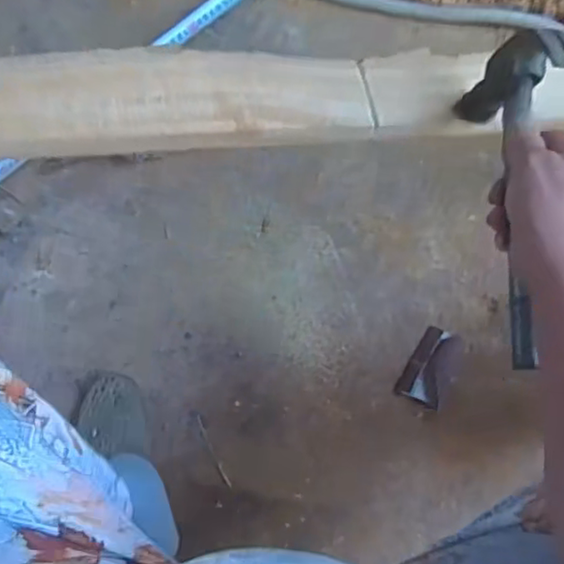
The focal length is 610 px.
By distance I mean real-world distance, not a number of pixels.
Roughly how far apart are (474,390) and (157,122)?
1.552 ft

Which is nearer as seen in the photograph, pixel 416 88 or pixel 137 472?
pixel 416 88

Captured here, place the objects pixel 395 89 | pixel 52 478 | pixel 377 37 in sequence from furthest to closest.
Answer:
pixel 377 37 → pixel 395 89 → pixel 52 478

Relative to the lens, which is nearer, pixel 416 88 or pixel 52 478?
pixel 52 478

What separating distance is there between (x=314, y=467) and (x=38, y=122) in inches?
18.63

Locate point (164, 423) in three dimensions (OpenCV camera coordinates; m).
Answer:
(-0.145, 0.178, 0.718)

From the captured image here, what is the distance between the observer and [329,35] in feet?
2.983

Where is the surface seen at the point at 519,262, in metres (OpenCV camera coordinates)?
(0.162, -0.008, 0.435)

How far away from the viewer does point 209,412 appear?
2.374 ft

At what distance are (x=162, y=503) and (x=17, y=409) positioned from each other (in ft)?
0.898

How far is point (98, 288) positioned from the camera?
0.787m

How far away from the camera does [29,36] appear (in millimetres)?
932

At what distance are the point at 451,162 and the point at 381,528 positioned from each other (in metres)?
0.468

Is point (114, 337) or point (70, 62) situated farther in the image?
point (114, 337)

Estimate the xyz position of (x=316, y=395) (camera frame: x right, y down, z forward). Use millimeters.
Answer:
(41, 144, 729)

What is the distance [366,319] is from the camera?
0.757 meters

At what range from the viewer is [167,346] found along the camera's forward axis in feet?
2.479

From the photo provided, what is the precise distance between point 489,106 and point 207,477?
48.3 cm

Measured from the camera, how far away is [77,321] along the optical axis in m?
0.770

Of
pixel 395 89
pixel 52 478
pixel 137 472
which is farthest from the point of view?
pixel 137 472

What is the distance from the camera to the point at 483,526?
1.392 feet

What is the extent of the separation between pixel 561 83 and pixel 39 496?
0.562m

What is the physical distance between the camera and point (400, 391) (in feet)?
2.382
